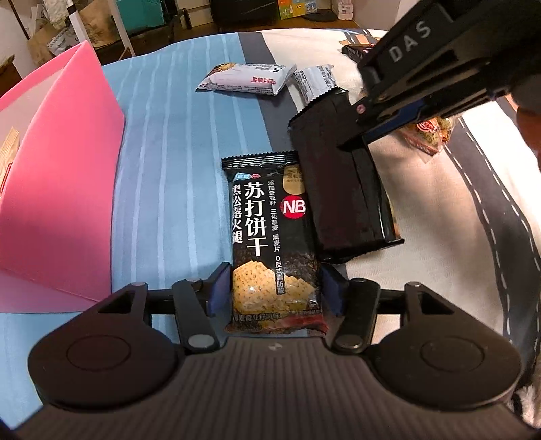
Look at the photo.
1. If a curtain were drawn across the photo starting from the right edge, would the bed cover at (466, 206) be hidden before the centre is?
yes
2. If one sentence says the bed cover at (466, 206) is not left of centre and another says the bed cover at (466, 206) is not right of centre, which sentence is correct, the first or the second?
the first
